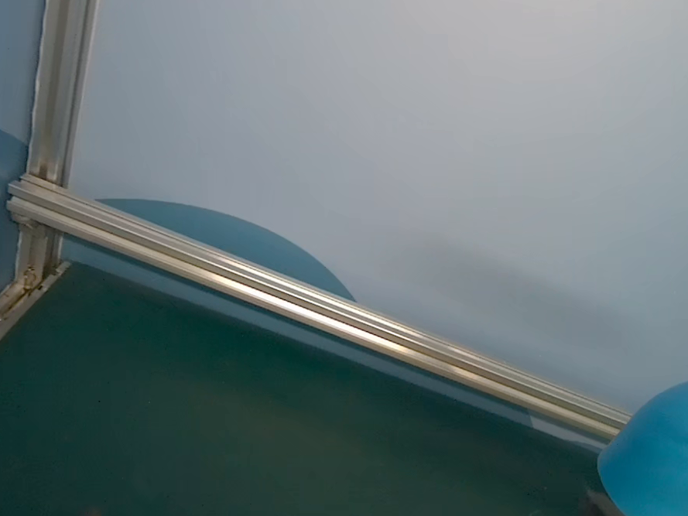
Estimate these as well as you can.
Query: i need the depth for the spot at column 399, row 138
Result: Around 20.6 in
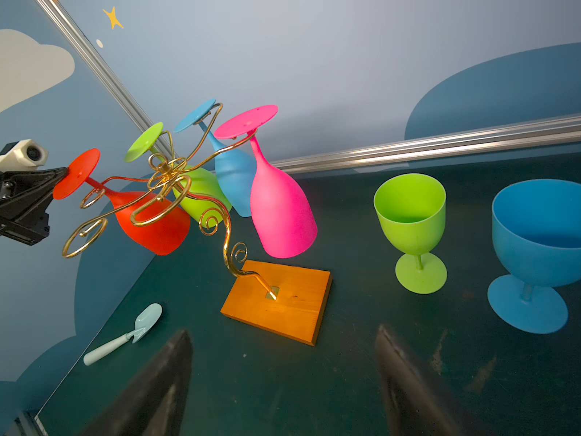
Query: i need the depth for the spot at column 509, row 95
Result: Around 17.0 in
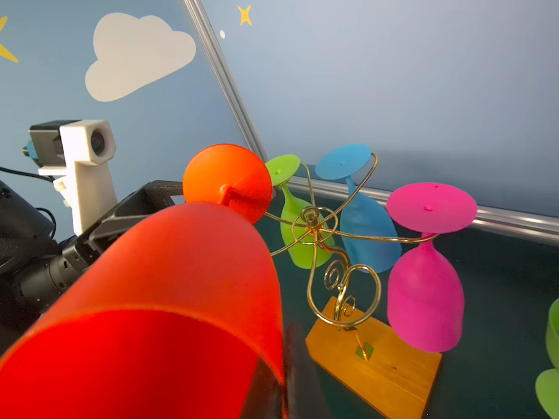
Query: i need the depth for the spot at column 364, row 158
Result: Around 13.1 in
